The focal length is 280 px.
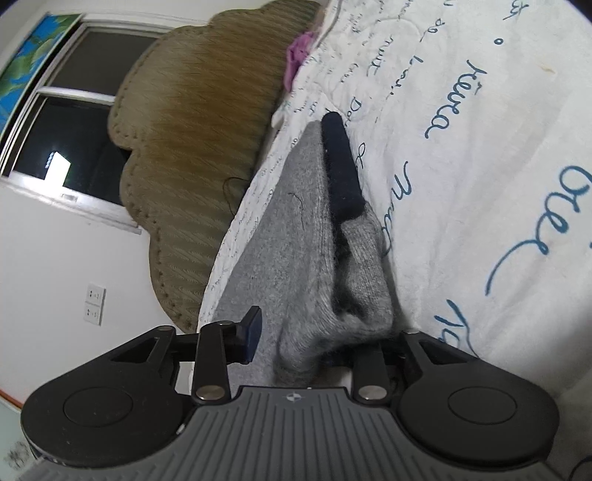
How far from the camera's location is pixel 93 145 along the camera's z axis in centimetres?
102.5

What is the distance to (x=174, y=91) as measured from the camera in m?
1.042

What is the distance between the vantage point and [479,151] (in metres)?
0.076

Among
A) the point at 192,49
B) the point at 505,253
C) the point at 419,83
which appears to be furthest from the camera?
the point at 192,49

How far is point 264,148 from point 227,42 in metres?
0.695

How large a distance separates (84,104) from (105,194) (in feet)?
1.764

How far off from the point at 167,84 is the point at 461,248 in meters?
1.388

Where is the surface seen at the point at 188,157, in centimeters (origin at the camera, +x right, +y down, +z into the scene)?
(-44.6, -38.2, 106.2)

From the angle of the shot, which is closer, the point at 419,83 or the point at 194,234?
the point at 419,83

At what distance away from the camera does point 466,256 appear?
0.248 ft

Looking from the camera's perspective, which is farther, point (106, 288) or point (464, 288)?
point (106, 288)

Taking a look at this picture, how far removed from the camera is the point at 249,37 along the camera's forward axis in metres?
1.170

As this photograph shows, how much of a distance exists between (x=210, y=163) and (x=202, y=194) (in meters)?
0.139

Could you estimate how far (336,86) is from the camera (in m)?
0.260

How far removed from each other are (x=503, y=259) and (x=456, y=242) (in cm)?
2.1

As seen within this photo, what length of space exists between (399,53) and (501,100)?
112 mm

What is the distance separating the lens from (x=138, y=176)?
0.994 metres

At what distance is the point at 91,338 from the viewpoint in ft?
3.055

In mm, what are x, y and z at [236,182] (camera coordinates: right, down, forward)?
(-241, -275, 1126)

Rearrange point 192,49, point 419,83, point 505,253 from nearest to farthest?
point 505,253
point 419,83
point 192,49

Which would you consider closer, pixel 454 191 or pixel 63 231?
pixel 454 191

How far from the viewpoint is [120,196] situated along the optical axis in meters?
0.976

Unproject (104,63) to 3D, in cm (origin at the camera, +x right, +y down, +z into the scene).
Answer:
(-102.2, -99.2, 95.7)
